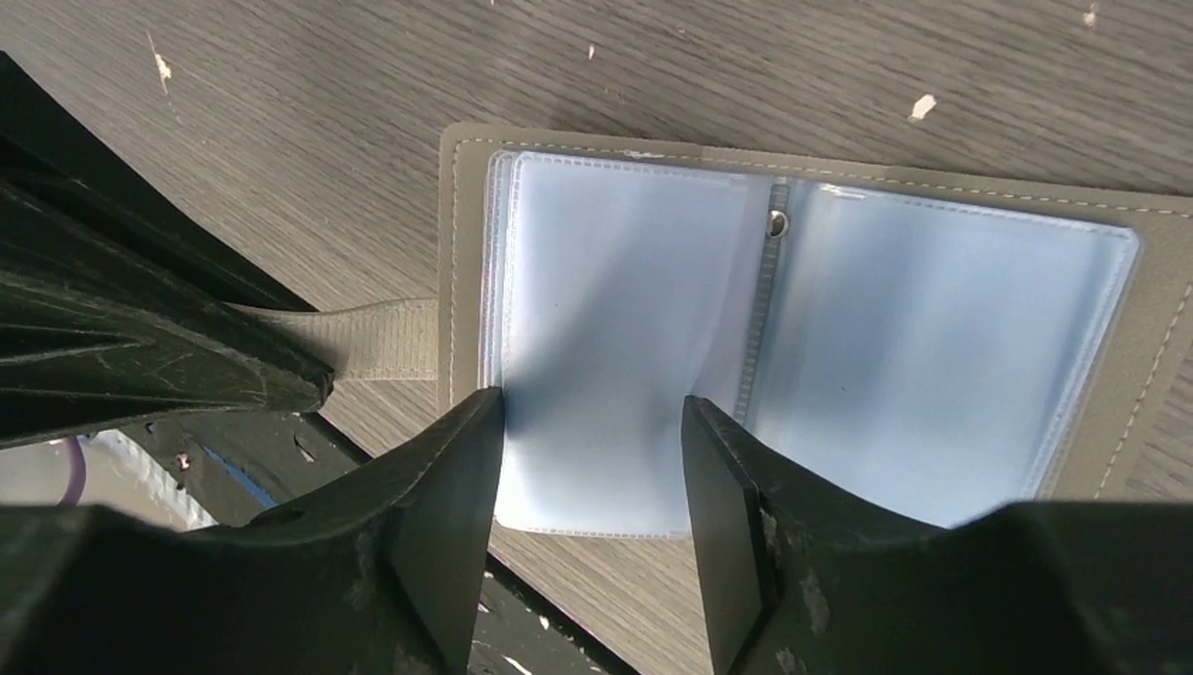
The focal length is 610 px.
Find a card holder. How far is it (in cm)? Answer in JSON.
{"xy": [888, 331], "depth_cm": 13.4}
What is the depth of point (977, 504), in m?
0.14
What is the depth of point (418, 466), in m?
0.10
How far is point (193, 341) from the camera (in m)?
0.11
